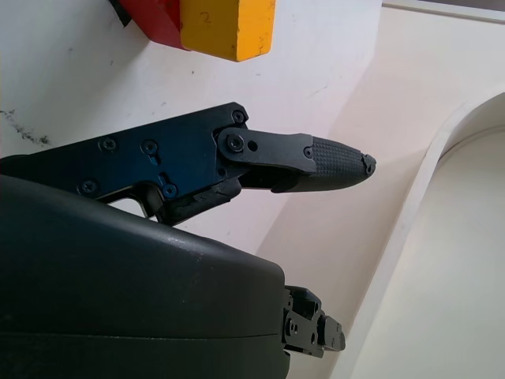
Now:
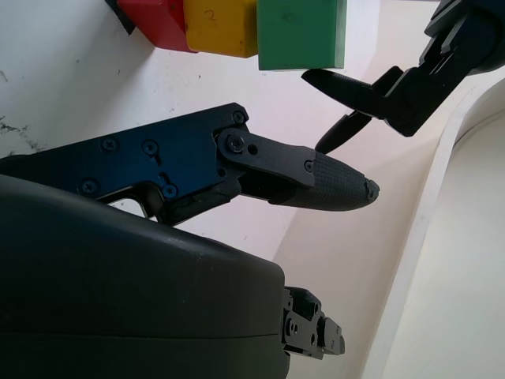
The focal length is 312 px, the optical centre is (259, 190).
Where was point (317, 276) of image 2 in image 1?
[297, 276]
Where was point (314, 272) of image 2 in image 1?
[294, 272]
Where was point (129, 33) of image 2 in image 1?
[125, 25]
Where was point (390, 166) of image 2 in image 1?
[377, 174]
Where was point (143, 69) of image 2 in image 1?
[136, 61]
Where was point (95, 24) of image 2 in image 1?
[90, 14]
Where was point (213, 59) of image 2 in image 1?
[208, 56]
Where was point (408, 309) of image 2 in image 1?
[382, 313]
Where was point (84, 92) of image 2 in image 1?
[75, 81]
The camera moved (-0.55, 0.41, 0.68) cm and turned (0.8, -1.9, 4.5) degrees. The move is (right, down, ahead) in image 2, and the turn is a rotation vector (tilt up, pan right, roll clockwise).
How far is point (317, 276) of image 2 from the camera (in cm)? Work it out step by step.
In image 1: (297, 276)
Lens distortion: small
With the camera's turn undone = (297, 276) rotated by (-0.8, 1.9, -4.5) degrees = (315, 277)
Disparity in x = 315 - 317 = -2 px, too small to triangulate
Estimated depth ≈ 77.5 cm
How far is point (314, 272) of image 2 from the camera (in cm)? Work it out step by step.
In image 1: (294, 272)
Lens distortion: small
With the camera's turn undone = (294, 272) rotated by (-0.8, 1.9, -4.5) degrees = (311, 274)
Disparity in x = 311 - 314 = -3 px, too small to triangulate
Estimated depth ≈ 78.0 cm
